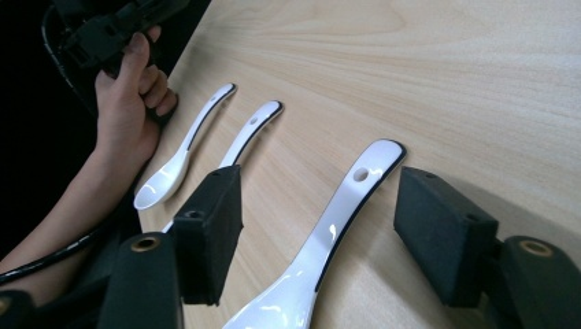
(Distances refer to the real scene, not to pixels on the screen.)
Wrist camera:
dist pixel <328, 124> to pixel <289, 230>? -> about 6.0 centimetres
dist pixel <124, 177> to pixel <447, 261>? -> about 34.0 centimetres
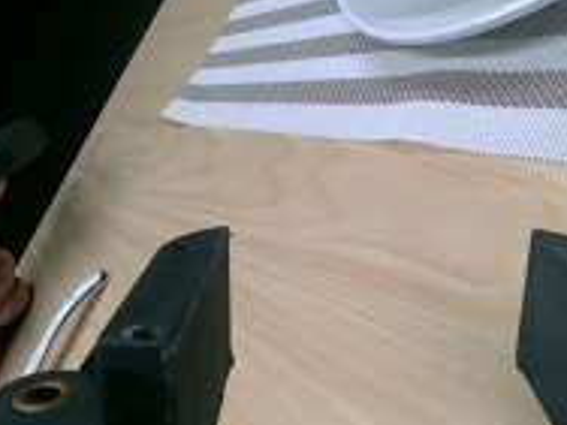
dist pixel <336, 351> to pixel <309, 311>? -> about 2.2 centimetres
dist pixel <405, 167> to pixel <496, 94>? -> about 3.5 centimetres
